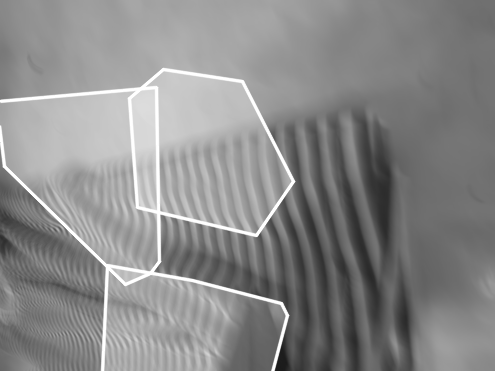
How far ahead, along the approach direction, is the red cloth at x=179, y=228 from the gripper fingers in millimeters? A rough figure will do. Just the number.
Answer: 60
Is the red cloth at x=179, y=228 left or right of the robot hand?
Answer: left
